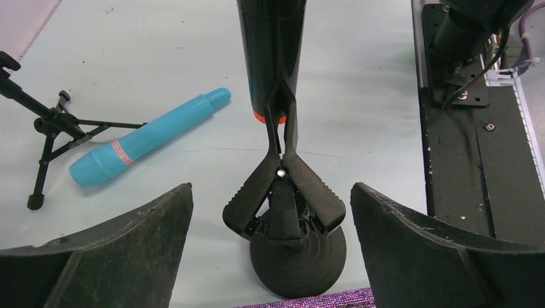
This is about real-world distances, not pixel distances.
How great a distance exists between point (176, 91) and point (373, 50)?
320mm

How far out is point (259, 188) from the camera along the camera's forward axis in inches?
4.68

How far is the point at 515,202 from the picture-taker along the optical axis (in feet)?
1.025

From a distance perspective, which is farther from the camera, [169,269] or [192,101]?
[192,101]

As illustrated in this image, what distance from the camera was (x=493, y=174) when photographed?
0.328 m

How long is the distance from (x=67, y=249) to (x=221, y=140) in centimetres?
33.7

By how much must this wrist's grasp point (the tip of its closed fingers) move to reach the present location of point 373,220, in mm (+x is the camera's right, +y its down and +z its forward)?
(43, 9, -33)

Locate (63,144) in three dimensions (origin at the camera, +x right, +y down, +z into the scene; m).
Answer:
(-0.325, -0.016, 0.422)

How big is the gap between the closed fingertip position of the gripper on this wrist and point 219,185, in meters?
0.229

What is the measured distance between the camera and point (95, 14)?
555 millimetres

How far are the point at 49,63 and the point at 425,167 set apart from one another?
655 mm

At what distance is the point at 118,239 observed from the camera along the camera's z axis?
0.254ft

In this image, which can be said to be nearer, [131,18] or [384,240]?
[384,240]

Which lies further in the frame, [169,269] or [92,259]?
[169,269]

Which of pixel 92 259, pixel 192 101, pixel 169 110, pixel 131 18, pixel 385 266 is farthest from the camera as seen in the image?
pixel 131 18

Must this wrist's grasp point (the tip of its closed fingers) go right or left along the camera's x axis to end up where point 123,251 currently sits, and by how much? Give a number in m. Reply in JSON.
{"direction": "left", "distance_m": 0.042}

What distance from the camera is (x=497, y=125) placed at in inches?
13.93

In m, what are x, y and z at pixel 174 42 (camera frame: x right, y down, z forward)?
(-0.179, -0.200, 0.492)

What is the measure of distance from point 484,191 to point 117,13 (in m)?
0.687

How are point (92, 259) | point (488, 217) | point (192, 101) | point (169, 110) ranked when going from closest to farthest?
point (92, 259), point (488, 217), point (192, 101), point (169, 110)

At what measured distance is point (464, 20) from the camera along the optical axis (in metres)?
0.342

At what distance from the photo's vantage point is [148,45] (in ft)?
1.633

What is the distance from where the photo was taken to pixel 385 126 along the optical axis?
37.7 centimetres

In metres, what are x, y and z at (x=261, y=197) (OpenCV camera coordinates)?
(-0.006, 0.018, 0.118)

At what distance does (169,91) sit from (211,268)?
28.2 centimetres

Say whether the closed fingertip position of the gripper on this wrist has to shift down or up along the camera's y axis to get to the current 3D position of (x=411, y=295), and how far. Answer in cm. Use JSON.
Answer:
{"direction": "down", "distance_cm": 2.4}

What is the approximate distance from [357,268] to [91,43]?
0.590m
